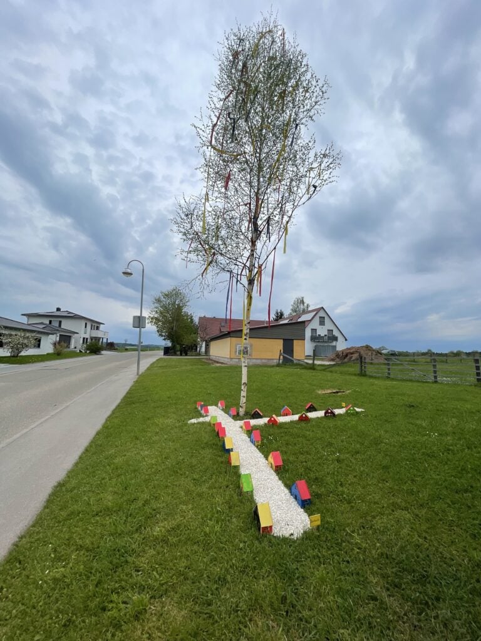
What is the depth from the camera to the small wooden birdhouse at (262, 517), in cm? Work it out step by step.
Edges: (260, 503), (266, 534)
True size across the line of sight ≈ 31.3 cm
Apparent size = √((266 − 260)² + (534 − 503)²) = 32 px
Focal length ≈ 280 px
Depth = focal length × true size ÷ apparent size = 280 × 31.3 ÷ 32 = 273.9 cm
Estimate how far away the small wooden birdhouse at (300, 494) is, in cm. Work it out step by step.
Edges: (295, 481), (307, 505)
True size across the line of sight ≈ 30.2 cm
Apparent size = √((307 − 295)² + (505 − 481)²) = 27 px
Depth = focal length × true size ÷ apparent size = 280 × 30.2 ÷ 27 = 313.2 cm
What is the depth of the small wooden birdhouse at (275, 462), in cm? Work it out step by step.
Edges: (275, 451), (275, 470)
True size across the line of sight ≈ 27.5 cm
Apparent size = 470 − 451 = 19 px
Depth = focal length × true size ÷ apparent size = 280 × 27.5 ÷ 19 = 405.3 cm
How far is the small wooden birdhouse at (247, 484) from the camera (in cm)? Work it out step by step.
Edges: (245, 473), (247, 493)
True size across the line of sight ≈ 23.6 cm
Apparent size = √((247 − 245)² + (493 − 473)²) = 20 px
Depth = focal length × true size ÷ apparent size = 280 × 23.6 ÷ 20 = 330.4 cm
